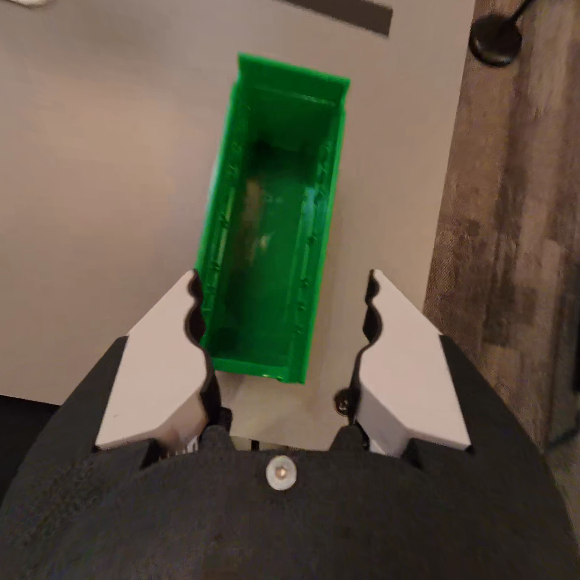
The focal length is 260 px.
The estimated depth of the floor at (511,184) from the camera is 115.8 cm.
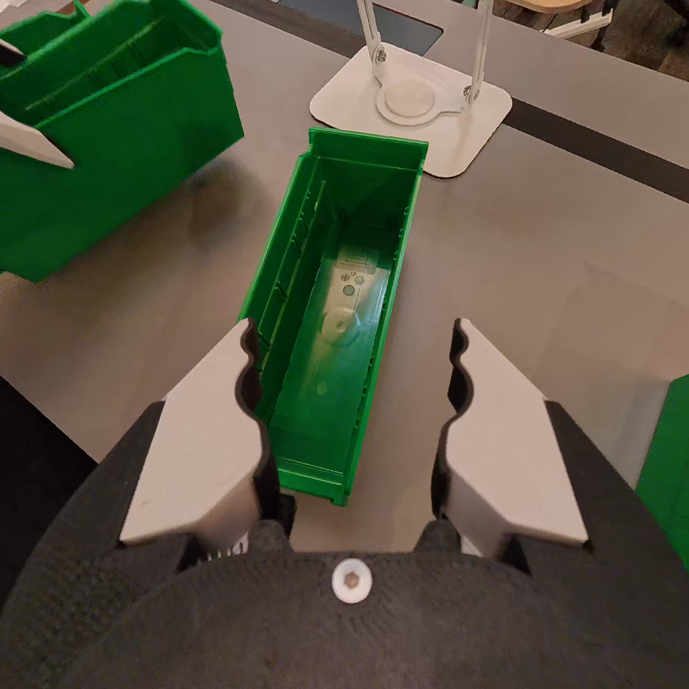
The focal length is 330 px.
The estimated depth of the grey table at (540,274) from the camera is 34.4 cm.
